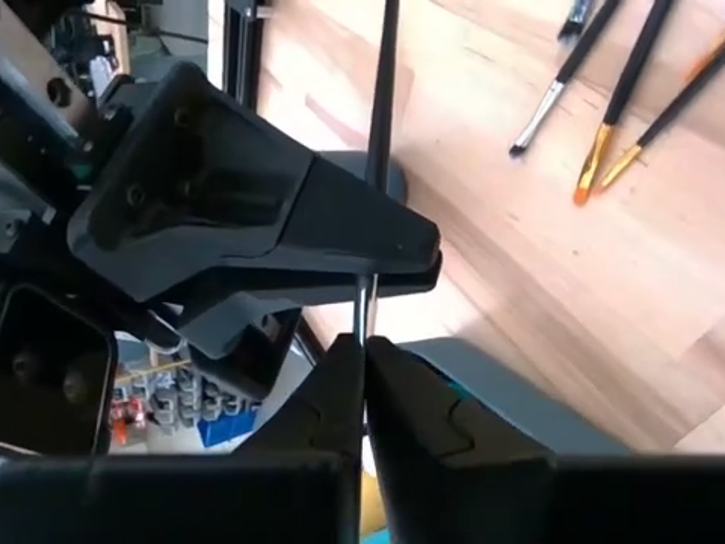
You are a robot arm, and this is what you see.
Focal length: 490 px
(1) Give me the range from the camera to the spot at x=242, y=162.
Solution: 12.5 centimetres
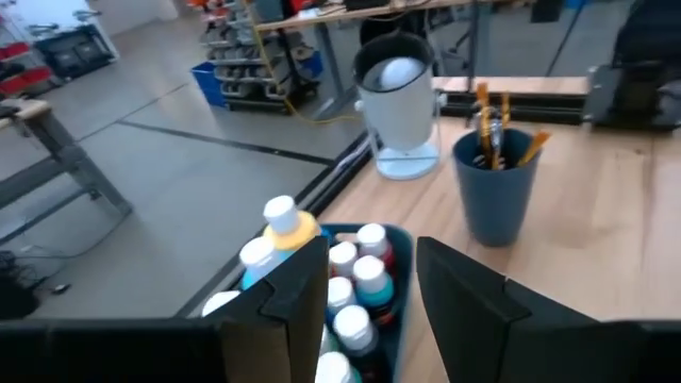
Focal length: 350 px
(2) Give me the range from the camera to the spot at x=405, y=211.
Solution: 49.9 centimetres
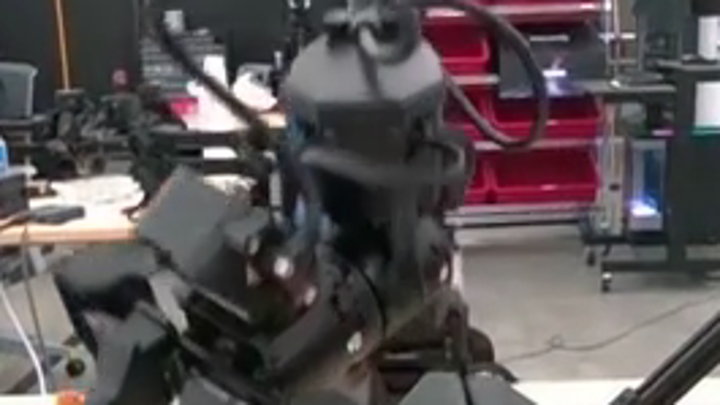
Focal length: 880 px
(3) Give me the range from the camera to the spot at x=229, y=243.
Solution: 31.0 centimetres
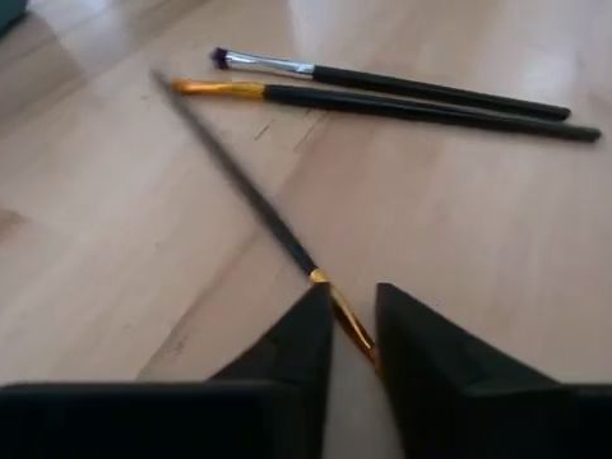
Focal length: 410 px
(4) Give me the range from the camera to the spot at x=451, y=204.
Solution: 12.0 centimetres
